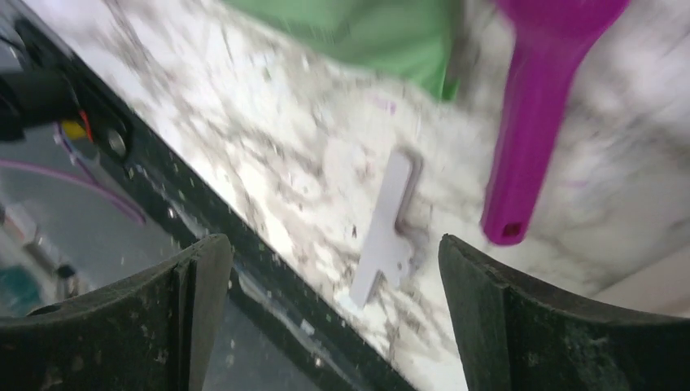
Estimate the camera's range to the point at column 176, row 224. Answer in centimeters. That's 42.3 cm.
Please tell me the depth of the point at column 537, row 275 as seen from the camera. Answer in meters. Maybe 0.224 m.
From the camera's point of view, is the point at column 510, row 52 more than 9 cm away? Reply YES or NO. YES.
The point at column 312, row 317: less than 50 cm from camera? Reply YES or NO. YES.
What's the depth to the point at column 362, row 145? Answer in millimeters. Its depth is about 249 mm.
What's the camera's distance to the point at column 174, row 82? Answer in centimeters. Around 32.2 cm.
